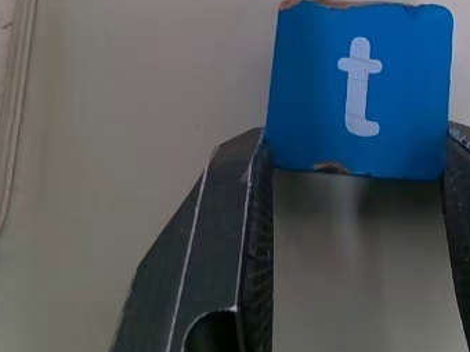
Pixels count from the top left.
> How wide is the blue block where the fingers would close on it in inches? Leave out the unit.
1.2
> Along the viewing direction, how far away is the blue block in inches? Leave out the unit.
3.7
